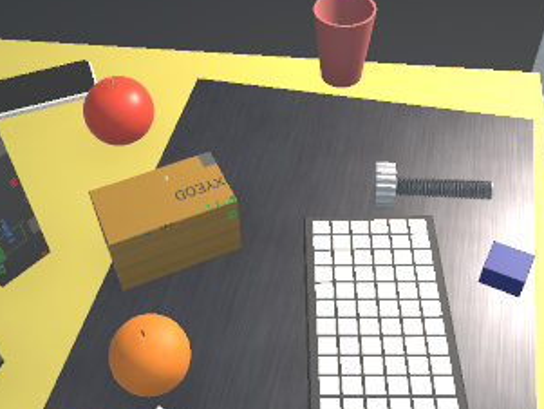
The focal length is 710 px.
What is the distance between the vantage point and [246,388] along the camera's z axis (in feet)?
2.008

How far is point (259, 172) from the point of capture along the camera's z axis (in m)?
0.782

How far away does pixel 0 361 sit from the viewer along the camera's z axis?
2.067 feet

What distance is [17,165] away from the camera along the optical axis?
31.61 inches

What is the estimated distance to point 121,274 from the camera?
26.10 inches

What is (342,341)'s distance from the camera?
0.621m

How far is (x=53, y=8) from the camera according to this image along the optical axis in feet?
8.177

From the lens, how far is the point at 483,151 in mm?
793

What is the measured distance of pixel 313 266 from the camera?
0.678 metres
